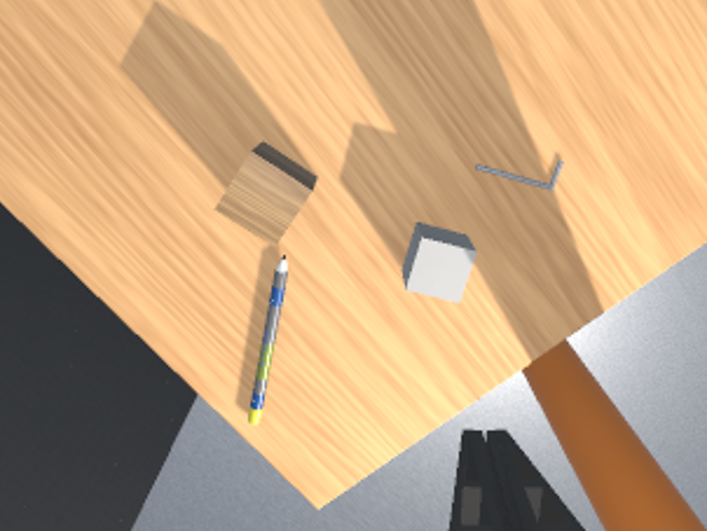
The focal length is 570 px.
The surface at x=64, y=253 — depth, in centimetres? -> ~42.6 centimetres.
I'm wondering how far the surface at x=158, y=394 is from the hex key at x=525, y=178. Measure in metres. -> ~0.804 metres.
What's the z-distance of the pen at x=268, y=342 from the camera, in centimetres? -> ~43.8 centimetres.
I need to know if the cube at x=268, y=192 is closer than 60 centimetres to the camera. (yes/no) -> Yes.
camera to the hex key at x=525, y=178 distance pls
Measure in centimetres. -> ~39.7 centimetres.
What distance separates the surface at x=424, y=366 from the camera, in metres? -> ~0.454 metres.
